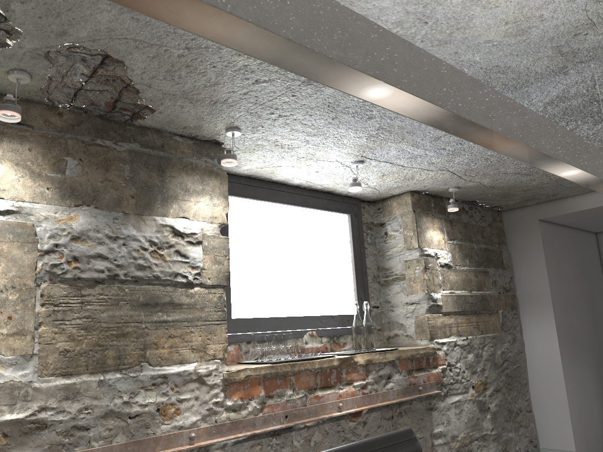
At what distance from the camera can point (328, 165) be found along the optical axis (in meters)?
3.03

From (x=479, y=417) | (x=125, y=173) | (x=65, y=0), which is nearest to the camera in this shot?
(x=65, y=0)

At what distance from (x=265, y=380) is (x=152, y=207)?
3.20 ft

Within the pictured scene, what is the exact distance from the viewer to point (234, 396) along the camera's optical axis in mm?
2345

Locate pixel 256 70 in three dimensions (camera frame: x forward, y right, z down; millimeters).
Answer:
(1895, -163, -565)

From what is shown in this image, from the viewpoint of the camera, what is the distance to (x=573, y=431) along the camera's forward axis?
406 centimetres

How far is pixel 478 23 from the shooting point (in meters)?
1.69

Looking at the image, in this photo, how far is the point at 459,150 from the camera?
115 inches

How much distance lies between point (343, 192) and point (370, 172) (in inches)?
17.6

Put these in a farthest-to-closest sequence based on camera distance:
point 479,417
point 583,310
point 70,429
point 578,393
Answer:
point 583,310
point 578,393
point 479,417
point 70,429

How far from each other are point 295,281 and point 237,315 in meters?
0.50

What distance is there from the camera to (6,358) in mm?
1780

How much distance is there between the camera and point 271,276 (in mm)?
3156

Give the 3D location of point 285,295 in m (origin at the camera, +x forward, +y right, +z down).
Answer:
(3.21, -0.10, 0.43)

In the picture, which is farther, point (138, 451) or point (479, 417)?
point (479, 417)

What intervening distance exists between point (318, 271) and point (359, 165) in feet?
2.67

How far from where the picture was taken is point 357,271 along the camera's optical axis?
12.0ft

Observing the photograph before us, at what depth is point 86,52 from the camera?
1.75 m

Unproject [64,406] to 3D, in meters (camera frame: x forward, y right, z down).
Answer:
(1.87, -0.85, 0.65)

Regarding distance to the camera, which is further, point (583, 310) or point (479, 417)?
point (583, 310)

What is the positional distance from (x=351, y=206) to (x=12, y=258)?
2371 mm

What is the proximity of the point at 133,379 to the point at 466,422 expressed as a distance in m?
2.45

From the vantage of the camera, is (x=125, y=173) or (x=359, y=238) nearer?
(x=125, y=173)
